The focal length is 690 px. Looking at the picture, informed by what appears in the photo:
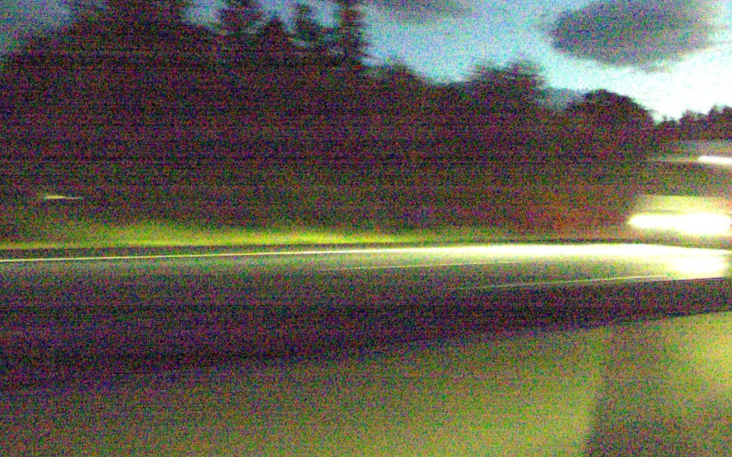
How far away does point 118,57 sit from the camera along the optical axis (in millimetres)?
45029

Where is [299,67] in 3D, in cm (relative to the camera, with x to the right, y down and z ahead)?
(-555, -1278, 5605)

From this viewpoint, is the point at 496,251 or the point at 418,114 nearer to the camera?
the point at 496,251

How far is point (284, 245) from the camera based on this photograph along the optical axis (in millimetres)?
21740

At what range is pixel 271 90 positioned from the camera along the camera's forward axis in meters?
50.3

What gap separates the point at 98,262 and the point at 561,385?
13.2 m

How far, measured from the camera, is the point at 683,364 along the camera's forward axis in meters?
4.29

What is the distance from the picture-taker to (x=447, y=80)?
62.0 meters

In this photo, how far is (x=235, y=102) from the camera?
49.3 meters

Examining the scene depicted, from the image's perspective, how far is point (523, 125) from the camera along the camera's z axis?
67.4 metres

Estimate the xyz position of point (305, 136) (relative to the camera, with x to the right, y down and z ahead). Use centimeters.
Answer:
(-391, -570, 4361)

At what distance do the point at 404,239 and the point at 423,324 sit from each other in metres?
22.1

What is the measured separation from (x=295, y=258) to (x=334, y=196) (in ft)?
49.4

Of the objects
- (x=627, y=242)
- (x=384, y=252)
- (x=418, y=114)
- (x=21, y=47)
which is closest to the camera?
(x=384, y=252)

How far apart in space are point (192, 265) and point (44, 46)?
3475 cm

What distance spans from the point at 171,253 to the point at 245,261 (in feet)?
7.43

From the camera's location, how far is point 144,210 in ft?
82.7

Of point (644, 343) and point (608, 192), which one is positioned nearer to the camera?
point (644, 343)

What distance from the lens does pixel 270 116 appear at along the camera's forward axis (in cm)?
4232

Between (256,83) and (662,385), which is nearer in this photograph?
(662,385)

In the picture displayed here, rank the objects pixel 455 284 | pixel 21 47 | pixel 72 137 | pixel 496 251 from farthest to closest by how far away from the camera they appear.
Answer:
pixel 21 47
pixel 72 137
pixel 496 251
pixel 455 284

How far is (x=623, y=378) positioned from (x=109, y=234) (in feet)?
61.1

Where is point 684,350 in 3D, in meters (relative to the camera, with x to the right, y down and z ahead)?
(1.85, 0.69, 4.35)
